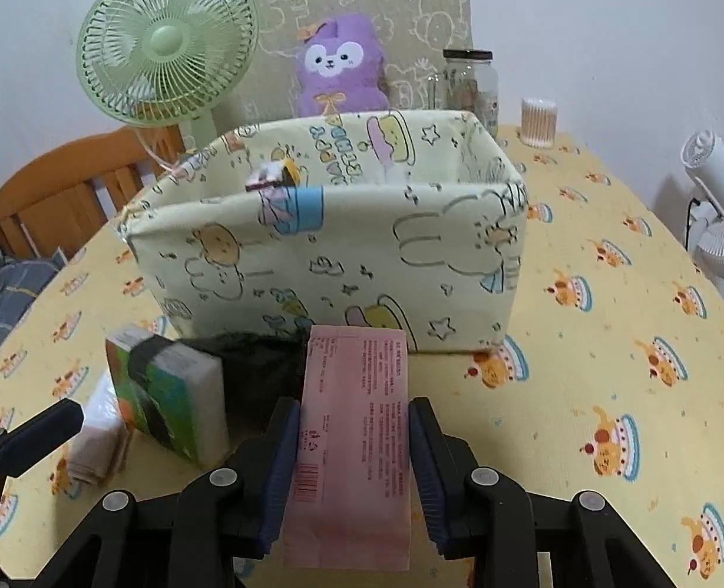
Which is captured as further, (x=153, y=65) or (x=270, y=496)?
(x=153, y=65)

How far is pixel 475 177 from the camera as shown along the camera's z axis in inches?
7.92

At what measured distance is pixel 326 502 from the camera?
0.096 m

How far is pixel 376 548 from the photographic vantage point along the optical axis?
0.290 ft

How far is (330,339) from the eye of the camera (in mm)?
141

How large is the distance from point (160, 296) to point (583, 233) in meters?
0.331

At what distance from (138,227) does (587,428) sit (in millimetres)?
242

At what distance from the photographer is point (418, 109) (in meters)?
0.571

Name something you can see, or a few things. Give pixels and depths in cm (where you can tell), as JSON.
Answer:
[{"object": "purple plush", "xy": [341, 66], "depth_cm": 45.5}, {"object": "glass jar", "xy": [467, 84]}, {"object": "cartoon-print fabric box", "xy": [327, 242], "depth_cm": 15.3}, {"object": "flat pink packet", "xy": [349, 377], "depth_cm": 12.8}, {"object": "cotton swab tub", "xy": [539, 122], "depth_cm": 44.7}, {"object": "yellow-clothed table", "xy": [620, 384], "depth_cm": 16.2}]

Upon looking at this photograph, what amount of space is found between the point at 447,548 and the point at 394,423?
0.057 metres

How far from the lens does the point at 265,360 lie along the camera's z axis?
161 mm

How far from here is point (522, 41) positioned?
18.12 inches

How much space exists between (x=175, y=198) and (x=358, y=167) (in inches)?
5.56

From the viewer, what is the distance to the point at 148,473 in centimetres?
15.0

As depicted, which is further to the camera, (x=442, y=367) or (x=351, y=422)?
(x=442, y=367)

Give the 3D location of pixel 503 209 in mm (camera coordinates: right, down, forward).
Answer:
(56, -34, 133)

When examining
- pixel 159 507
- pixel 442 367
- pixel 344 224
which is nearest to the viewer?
pixel 159 507

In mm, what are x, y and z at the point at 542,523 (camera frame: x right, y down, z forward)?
(39, 48, 59)
